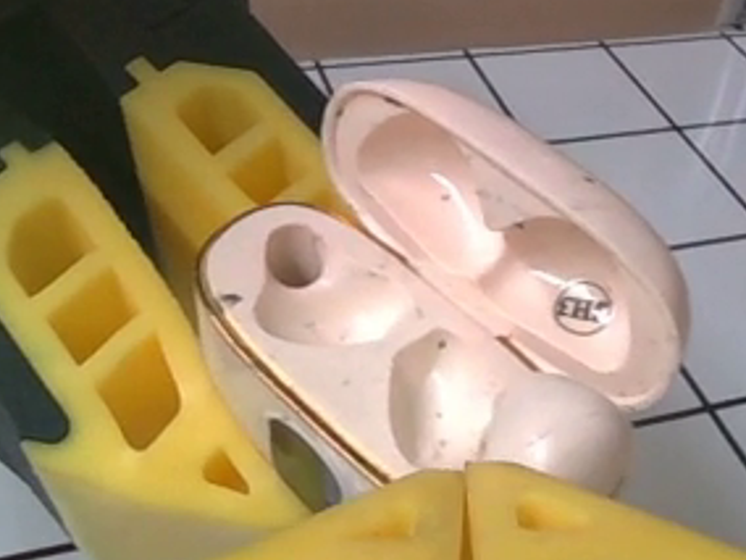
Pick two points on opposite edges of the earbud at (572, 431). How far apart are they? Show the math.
True size ≈ 1.5 cm
Opposite edges: (496, 410), (632, 449)
Size in the image = √((632 − 496)² + (449 − 410)²) = 141 px
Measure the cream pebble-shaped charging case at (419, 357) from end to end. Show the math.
True size ≈ 5.2 cm
Opposite edges: (301, 496), (581, 169)
Size in the image = √((581 − 301)² + (496 − 169)²) = 430 px
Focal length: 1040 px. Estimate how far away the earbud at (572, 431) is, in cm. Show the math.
Distance = focal length × true size / size in the image = 1040 × 1.5 / 141 = 11.1 cm
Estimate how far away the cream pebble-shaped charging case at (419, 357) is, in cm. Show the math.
Distance = focal length × true size / size in the image = 1040 × 5.2 / 430 = 12.6 cm
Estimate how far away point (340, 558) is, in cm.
7.2
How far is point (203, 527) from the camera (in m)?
0.127
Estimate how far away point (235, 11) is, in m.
0.171
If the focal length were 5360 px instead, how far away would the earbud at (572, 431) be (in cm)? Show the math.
Distance = focal length × true size / size in the image = 5360 × 1.5 / 141 = 57.0 cm
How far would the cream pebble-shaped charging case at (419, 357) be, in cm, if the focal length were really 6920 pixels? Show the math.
Distance = focal length × true size / size in the image = 6920 × 5.2 / 430 = 83.7 cm
